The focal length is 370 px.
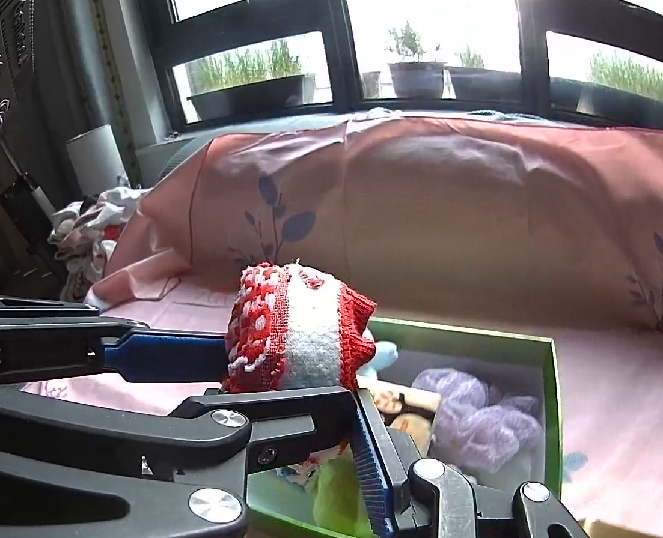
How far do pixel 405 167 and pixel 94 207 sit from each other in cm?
57.4

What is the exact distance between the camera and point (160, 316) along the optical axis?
488mm

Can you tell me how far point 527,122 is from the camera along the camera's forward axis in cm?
45.9

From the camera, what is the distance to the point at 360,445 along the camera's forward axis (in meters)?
0.089

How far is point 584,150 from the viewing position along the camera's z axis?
39.2 centimetres

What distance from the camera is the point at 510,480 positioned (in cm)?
24.4

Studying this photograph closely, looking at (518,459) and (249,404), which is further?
(518,459)

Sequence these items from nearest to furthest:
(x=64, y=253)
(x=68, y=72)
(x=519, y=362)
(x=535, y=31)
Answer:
1. (x=519, y=362)
2. (x=64, y=253)
3. (x=535, y=31)
4. (x=68, y=72)

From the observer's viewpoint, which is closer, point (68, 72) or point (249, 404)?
point (249, 404)

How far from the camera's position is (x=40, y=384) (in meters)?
0.351

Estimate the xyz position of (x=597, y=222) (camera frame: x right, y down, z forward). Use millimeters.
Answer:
(337, -66, 378)

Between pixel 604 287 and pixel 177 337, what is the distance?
19.10 inches

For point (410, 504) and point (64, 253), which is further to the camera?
point (64, 253)

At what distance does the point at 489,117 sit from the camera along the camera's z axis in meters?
0.529

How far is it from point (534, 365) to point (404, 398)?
162 mm

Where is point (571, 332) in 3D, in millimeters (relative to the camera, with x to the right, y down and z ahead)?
(295, 68, 378)

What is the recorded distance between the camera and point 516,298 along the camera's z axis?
1.441 ft

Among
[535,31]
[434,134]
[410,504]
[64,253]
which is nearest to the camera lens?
[410,504]

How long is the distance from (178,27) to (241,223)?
38.19 inches

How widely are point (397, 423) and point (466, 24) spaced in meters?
1.139

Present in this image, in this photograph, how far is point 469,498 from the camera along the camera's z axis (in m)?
0.063

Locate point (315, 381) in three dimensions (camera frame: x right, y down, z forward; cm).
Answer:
(-0.4, 3.1, 10.0)

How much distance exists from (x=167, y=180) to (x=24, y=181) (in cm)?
84.1
